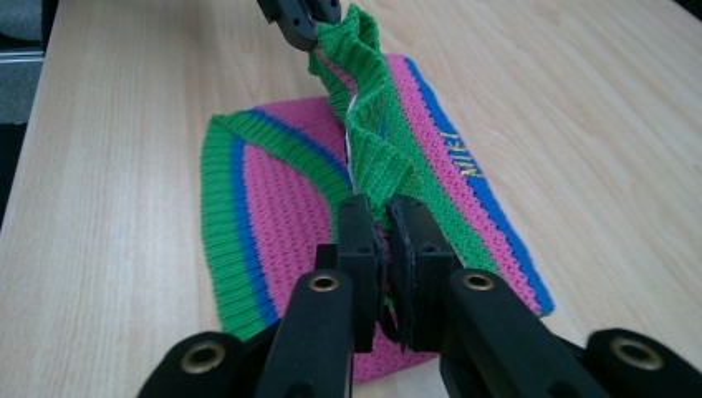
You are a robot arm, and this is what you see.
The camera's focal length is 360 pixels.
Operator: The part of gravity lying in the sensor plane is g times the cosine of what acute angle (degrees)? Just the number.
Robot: 56
